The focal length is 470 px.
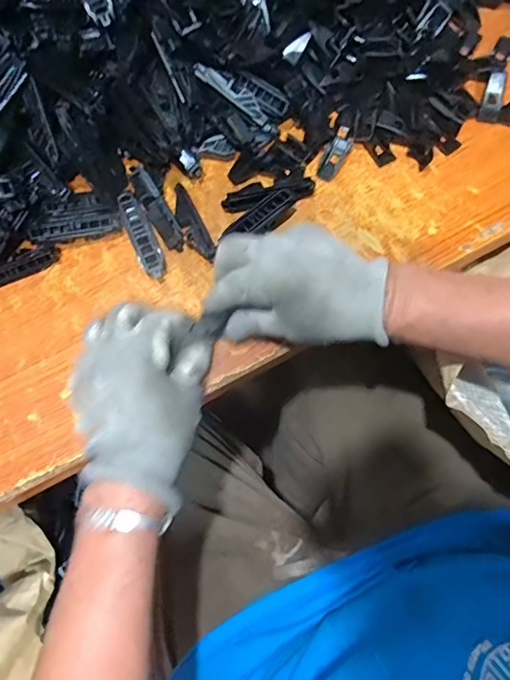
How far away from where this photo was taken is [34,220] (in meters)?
0.40

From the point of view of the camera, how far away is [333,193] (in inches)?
16.58

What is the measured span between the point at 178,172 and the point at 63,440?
25.5cm

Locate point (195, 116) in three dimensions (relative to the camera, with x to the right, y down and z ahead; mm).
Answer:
(-53, -198, 414)

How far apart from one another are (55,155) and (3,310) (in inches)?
5.41

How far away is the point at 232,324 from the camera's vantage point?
36.0 cm

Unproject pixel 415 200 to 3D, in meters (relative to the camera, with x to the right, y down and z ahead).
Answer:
(0.141, -0.123, 0.414)

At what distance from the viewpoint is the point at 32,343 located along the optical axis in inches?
15.27

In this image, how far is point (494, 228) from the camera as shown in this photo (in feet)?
1.32

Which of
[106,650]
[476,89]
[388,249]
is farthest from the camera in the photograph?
[476,89]

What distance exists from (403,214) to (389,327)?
147mm

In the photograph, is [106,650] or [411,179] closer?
[106,650]

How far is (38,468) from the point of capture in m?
0.36

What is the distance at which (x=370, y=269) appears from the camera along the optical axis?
323 mm

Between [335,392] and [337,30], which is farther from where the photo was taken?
[335,392]

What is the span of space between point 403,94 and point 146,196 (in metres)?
0.25

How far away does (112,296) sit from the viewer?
0.40 m

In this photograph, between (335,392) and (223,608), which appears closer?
(223,608)

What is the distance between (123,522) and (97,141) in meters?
0.30

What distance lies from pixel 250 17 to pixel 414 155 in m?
0.18

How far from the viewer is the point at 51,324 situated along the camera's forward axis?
0.39 meters

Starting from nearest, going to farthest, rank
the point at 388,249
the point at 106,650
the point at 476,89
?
the point at 106,650 → the point at 388,249 → the point at 476,89

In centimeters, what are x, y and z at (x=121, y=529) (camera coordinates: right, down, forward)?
(-8.0, 11.3, 28.0)
